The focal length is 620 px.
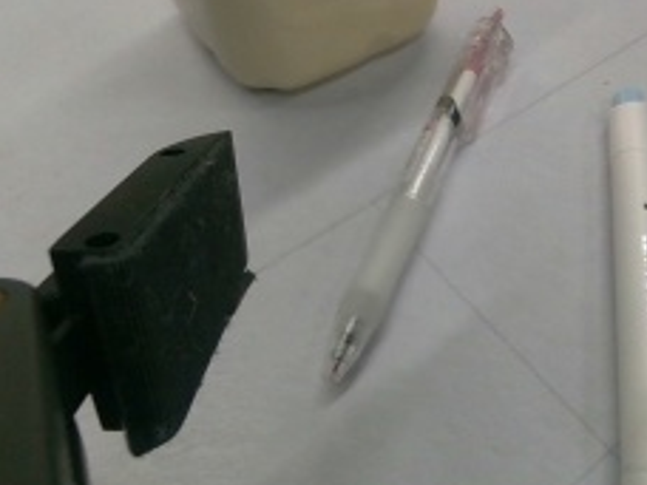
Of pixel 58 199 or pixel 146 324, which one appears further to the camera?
pixel 58 199

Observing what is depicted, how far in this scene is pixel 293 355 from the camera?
15.8 cm

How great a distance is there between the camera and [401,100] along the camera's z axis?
0.206m

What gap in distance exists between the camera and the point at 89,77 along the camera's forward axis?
0.752 ft

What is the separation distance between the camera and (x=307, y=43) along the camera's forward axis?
194 millimetres

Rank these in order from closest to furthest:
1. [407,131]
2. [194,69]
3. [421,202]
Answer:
1. [421,202]
2. [407,131]
3. [194,69]

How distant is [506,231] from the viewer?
17.1cm

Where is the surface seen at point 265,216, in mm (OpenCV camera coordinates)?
(-16, -8, 185)

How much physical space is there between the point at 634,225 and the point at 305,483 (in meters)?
0.105

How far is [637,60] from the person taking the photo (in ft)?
0.668

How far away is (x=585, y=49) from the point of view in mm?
210

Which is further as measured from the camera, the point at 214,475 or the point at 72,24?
the point at 72,24

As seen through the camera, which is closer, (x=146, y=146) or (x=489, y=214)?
(x=489, y=214)

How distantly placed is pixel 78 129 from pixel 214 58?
5.2cm

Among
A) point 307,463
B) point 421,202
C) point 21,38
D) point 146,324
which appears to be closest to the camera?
point 146,324

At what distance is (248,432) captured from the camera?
0.149m

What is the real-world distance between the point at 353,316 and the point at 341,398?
0.021 meters

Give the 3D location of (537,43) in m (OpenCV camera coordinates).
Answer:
(0.078, -0.072, 0.214)

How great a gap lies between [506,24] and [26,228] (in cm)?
17.4

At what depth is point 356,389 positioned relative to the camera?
0.151m

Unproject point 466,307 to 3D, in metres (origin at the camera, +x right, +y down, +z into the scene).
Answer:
(0.038, 0.017, 0.159)

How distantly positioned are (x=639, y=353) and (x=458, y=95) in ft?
0.318

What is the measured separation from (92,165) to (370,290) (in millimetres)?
101
